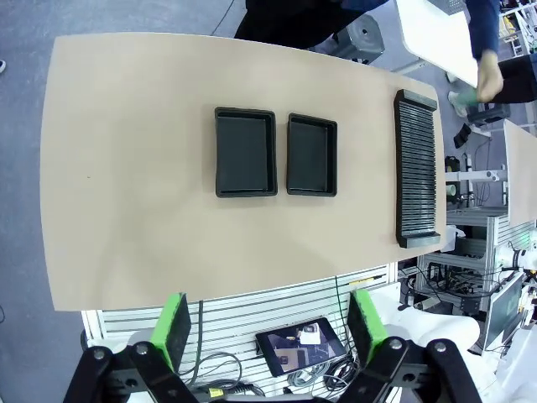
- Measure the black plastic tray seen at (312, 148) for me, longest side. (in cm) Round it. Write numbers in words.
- Nineteen centimetres
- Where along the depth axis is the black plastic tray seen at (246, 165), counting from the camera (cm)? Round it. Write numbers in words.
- Sixty-six centimetres
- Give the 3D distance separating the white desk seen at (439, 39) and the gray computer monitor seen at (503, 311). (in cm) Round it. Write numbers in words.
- One hundred sixty-nine centimetres
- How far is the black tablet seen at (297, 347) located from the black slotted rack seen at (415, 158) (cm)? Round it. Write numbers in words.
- Sixty-eight centimetres
